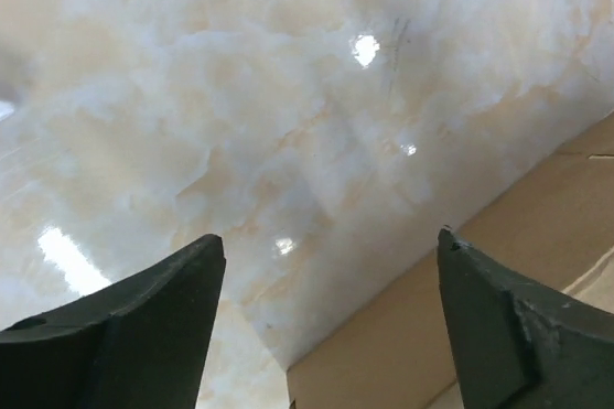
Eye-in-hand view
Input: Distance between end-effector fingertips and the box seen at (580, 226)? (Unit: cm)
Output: 9.2 cm.
